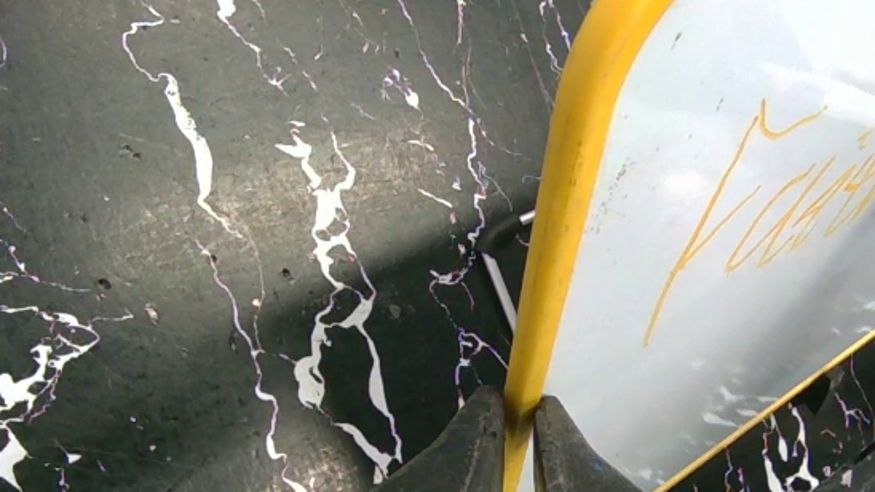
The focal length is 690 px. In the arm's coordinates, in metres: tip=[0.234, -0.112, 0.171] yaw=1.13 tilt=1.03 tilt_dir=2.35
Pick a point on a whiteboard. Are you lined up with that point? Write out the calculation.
Whiteboard: at (776, 219)
Where the gripper would land, going straight down: (332, 378)
Gap right in the picture ≈ 0.046 m
Gap up in the picture ≈ 0.038 m
Picture right, in the arm's axes = (cos(yaw), sin(yaw)) = (cos(1.13), sin(1.13)) = (0.427, 0.904)
Picture up, in the arm's axes = (-sin(yaw), cos(yaw)) = (-0.904, 0.427)
Move = gap right · picture right + gap up · picture up = 0.046 · (0.427, 0.904) + 0.038 · (-0.904, 0.427) = (-0.015, 0.058) m
Target = tip + move = (0.234, -0.112) + (-0.015, 0.058) = (0.219, -0.054) m
Length of the move = √((-0.015)² + 0.058²) = 0.060 m
Lined up (within 0.02 m)? 0.060 ≥ 0.02, so no
